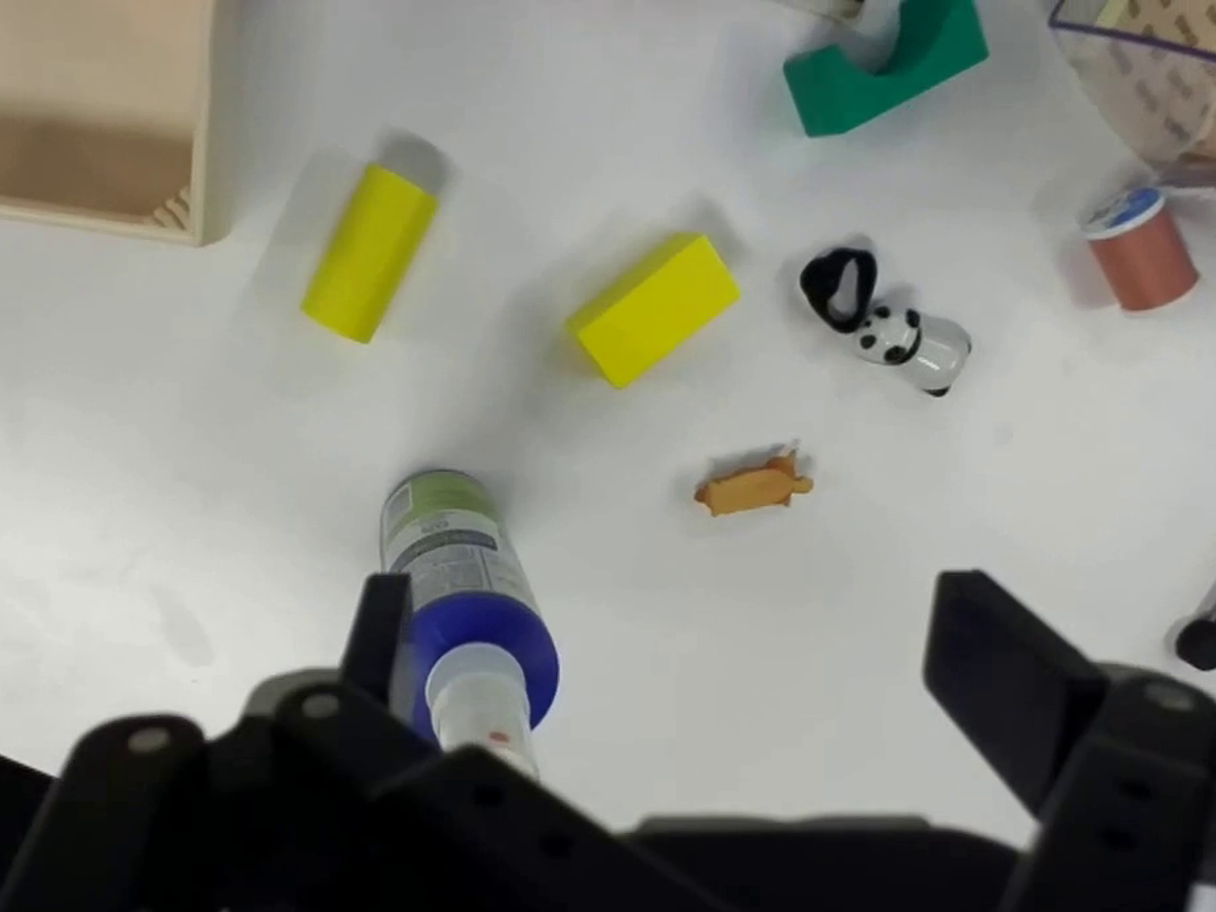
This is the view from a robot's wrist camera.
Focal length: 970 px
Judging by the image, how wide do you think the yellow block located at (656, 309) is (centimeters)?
That'd be about 3cm.
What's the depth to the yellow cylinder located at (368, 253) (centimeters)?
Approximately 34cm.
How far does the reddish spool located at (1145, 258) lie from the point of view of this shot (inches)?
Somewhere near 15in.
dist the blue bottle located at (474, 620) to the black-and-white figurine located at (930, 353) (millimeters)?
About 247mm apart.
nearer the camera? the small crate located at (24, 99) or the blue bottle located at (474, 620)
Going with the blue bottle.
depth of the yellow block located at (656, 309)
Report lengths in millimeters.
Around 358mm.
